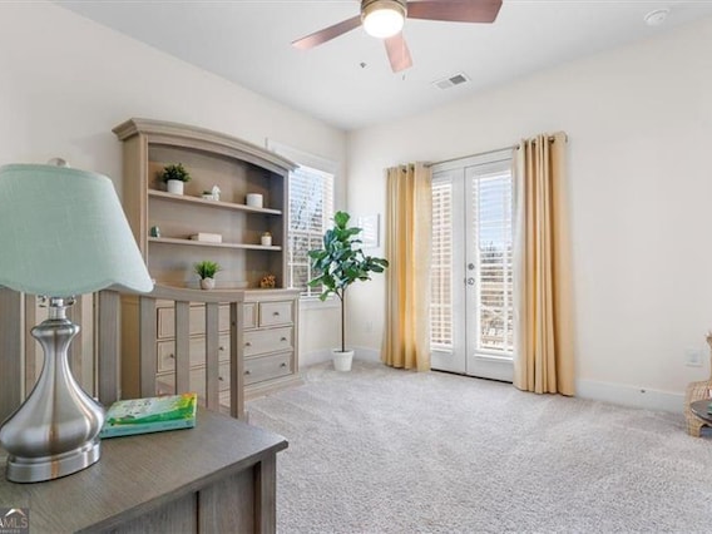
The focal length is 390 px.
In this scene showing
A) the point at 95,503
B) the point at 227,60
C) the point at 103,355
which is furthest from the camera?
the point at 227,60

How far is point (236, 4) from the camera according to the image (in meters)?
2.70

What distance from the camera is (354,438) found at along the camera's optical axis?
252 centimetres

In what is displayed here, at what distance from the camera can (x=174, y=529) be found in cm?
78

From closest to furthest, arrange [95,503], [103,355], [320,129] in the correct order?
[95,503], [103,355], [320,129]

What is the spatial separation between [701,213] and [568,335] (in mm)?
1310

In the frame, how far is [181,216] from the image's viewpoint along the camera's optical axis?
134 inches

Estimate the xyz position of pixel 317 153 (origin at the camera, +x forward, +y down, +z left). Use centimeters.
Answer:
(473, -137, 46)

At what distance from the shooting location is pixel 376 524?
5.42 ft

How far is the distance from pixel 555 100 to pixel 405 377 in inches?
117

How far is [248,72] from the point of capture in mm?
3606

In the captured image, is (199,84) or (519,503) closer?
(519,503)

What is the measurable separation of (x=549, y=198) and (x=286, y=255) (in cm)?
253

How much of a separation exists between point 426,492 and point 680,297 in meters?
2.53

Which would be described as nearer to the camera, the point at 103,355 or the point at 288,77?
the point at 103,355

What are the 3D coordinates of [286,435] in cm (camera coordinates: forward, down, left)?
(260, 112, 46)

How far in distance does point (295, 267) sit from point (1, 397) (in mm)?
3451

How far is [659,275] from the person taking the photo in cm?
307

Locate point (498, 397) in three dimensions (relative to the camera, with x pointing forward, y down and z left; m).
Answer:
(3.36, 1.12, -1.22)

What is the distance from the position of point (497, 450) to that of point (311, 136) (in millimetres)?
3784

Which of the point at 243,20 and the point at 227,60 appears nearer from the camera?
the point at 243,20

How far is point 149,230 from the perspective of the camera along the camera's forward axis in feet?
10.4

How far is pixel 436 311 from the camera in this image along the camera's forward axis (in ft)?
14.2
